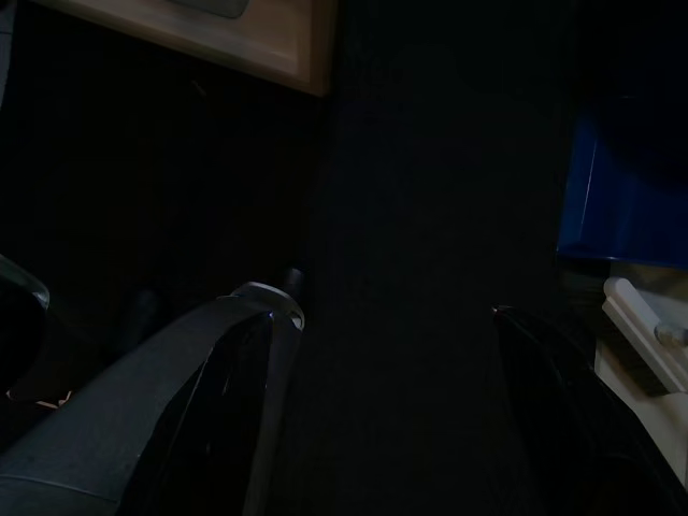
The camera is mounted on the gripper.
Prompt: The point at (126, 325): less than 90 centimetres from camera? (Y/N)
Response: Y.

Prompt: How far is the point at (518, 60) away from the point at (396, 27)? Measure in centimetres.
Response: 22.8 centimetres.

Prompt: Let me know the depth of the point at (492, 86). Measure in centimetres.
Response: 76.2 centimetres.

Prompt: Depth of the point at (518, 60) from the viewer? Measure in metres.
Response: 0.773 metres.

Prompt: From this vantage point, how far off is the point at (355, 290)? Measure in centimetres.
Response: 71.5 centimetres.

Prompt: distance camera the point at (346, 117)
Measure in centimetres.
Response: 72.8 centimetres.

